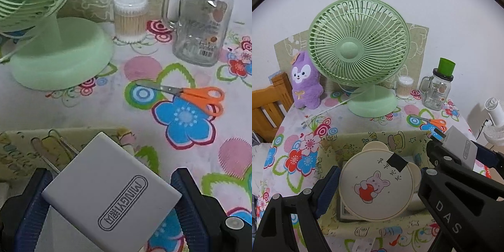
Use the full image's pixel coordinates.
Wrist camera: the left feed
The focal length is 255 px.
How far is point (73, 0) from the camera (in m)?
0.438
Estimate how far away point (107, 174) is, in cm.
10.0
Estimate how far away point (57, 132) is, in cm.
19.8
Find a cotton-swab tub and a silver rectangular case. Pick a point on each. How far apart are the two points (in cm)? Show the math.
Cotton-swab tub: pixel (130, 16), depth ≈ 38.1 cm
Silver rectangular case: pixel (113, 193), depth ≈ 9.6 cm
Difference in the image plane ≈ 18.0 cm
Depth difference = 38.1 − 9.6 = 28.5 cm
Distance = √(difference in the image plane² + depth difference²) = √(18.0² + 28.5²) = 33.7 cm
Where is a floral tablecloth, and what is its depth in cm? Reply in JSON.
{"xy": [237, 156], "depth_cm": 27.6}
